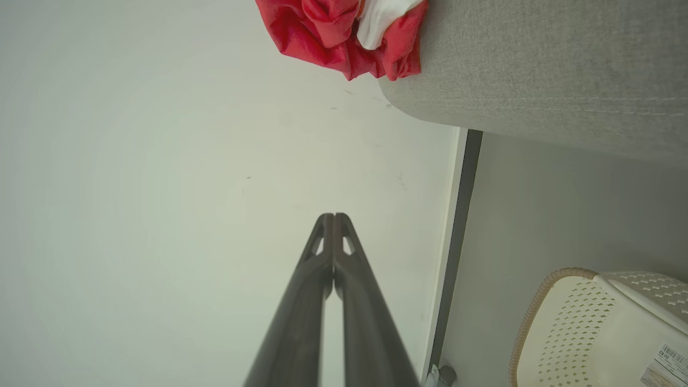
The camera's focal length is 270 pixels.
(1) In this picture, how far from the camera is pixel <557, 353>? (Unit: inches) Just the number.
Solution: 16.7
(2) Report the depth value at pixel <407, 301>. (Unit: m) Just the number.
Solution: 0.854
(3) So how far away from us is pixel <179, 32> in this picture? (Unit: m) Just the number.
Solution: 0.486
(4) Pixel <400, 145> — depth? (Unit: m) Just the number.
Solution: 0.632
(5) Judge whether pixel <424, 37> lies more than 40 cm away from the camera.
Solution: No
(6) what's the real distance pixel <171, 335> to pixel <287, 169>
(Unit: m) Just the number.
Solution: 0.649
